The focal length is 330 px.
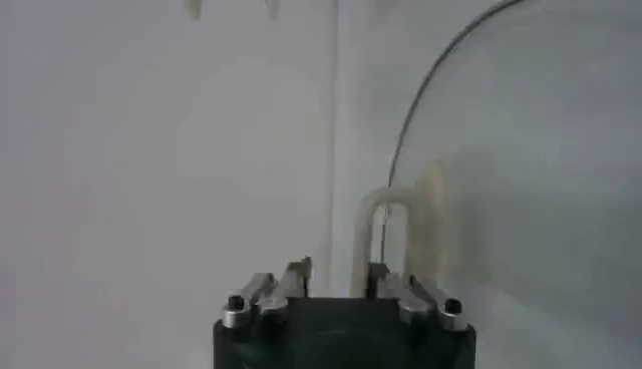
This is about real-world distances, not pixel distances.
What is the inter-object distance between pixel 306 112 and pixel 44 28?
1.371 ft

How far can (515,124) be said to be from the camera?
0.19 m

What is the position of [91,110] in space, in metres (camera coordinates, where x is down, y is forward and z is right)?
(-0.118, 0.524, -0.362)

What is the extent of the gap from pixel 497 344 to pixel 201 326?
0.52m

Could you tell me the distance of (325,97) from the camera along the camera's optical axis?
578 mm

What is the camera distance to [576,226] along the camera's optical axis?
6.14 inches

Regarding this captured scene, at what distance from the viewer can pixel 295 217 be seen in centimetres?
59.3

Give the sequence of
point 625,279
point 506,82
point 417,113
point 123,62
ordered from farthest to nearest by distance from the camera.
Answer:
1. point 123,62
2. point 417,113
3. point 506,82
4. point 625,279

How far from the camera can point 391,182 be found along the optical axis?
1.193ft

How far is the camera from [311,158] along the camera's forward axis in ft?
1.92

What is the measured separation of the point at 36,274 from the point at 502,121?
68.8 centimetres

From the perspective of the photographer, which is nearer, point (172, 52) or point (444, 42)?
point (444, 42)

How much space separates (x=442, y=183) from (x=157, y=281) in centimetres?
51.2

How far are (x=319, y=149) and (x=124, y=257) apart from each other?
37.8 centimetres

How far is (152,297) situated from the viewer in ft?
1.87

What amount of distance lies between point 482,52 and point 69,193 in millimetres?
608

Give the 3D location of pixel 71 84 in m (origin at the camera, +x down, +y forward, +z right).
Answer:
(-0.157, 0.515, -0.388)

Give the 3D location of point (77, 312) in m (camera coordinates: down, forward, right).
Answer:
(0.214, 0.551, -0.405)

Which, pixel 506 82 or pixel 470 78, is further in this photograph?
pixel 470 78

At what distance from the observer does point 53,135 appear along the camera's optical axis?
0.52m

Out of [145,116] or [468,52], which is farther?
[145,116]

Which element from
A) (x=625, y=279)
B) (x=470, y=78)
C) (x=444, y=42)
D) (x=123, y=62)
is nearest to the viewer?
(x=625, y=279)

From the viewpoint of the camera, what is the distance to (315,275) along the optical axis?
611mm
